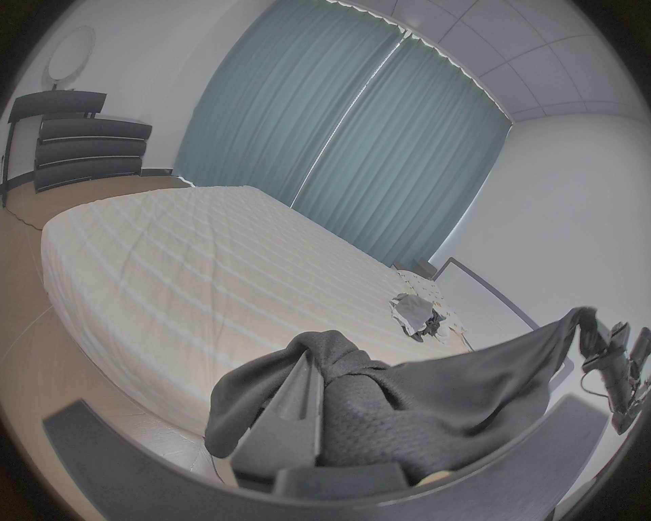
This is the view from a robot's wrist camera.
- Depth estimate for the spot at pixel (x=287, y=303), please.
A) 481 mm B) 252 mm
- A) 481 mm
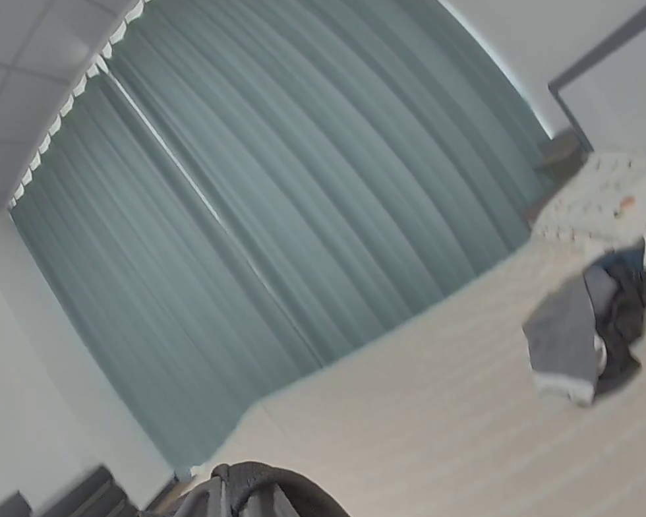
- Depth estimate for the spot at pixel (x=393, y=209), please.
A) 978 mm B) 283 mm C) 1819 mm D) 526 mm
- C) 1819 mm
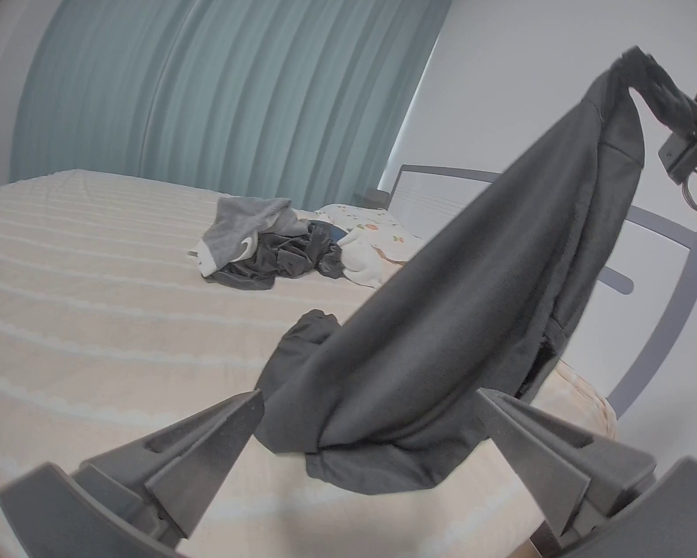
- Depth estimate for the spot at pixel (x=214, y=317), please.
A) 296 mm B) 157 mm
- A) 296 mm
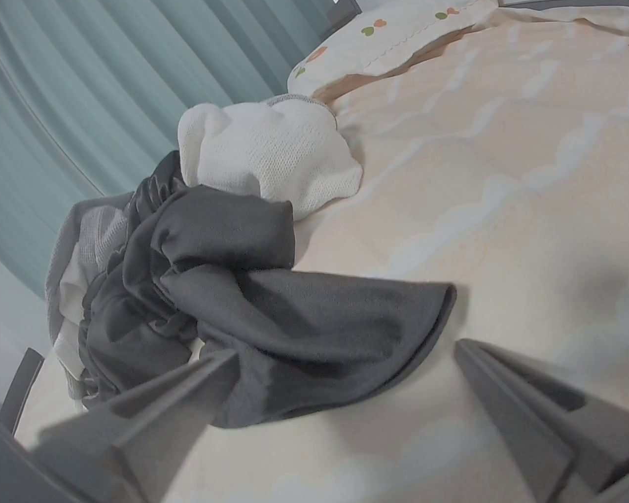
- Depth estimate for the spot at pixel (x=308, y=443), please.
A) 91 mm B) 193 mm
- A) 91 mm
